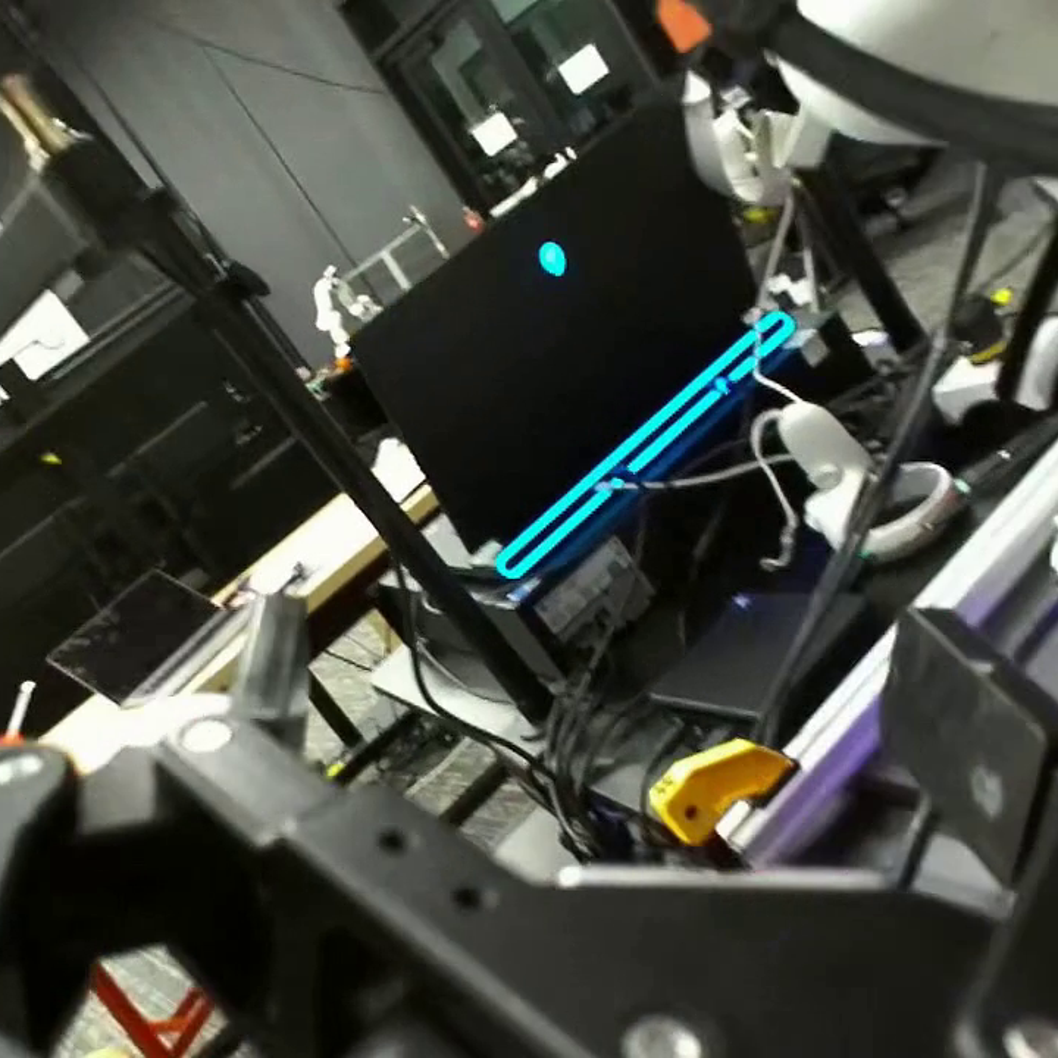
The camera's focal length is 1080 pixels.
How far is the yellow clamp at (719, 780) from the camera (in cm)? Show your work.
Real size: about 7.0 cm
Opposite edges: (663, 822), (765, 746)
Size in the image = sqrt((765 - 663)^2 + (822 - 746)^2) = 127 px
Distance from the camera = focal length * real size / size in the image = 1080 * 7.0 / 127 = 59.5 cm
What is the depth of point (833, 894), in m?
0.095
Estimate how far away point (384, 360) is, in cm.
89.2
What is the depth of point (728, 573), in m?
0.921
